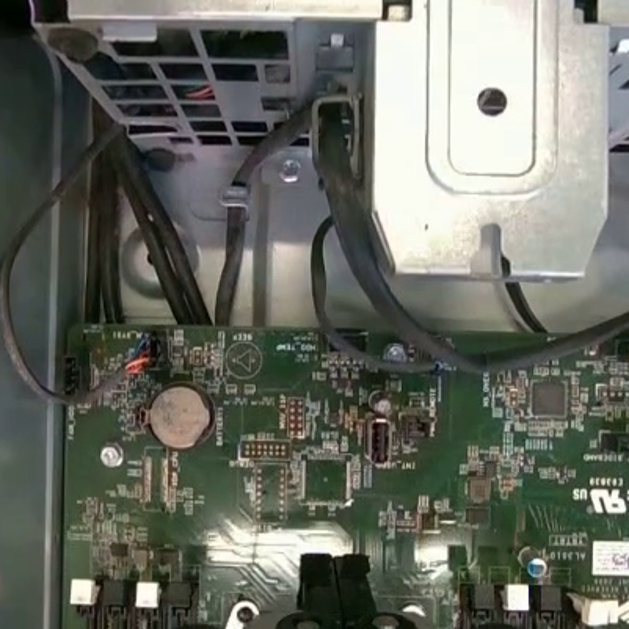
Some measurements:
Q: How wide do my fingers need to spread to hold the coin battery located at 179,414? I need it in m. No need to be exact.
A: 0.02 m
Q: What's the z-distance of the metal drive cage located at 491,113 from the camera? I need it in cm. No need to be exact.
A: 13 cm
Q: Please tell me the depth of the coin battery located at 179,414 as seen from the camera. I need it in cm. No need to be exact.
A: 20 cm
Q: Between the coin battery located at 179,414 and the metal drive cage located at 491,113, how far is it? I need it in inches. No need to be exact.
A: 5 in
